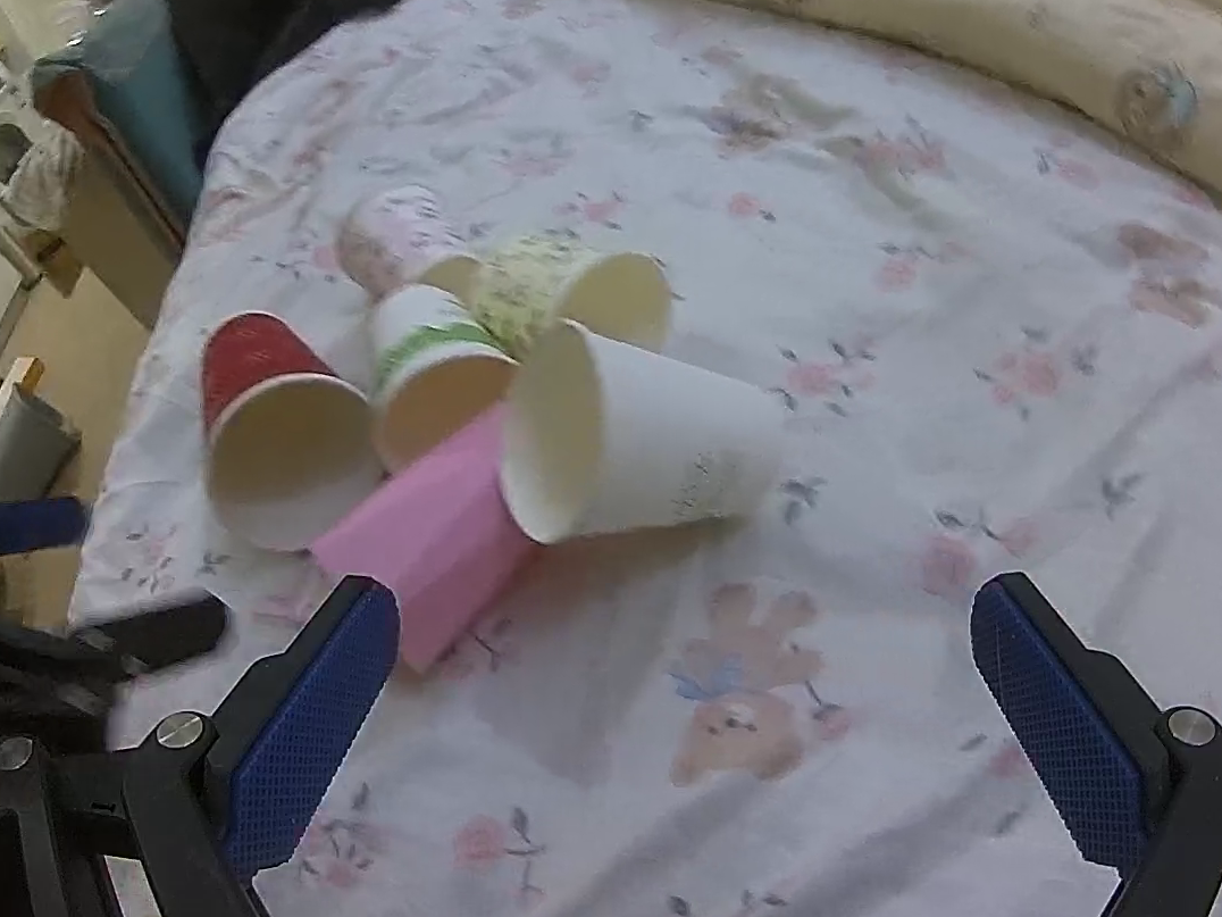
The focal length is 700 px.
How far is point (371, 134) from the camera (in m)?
0.498
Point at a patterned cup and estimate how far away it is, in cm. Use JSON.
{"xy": [532, 285], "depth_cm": 28.3}
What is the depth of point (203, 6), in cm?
54.0
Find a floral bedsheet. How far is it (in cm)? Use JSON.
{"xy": [709, 823], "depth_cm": 19.1}
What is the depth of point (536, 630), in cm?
25.4
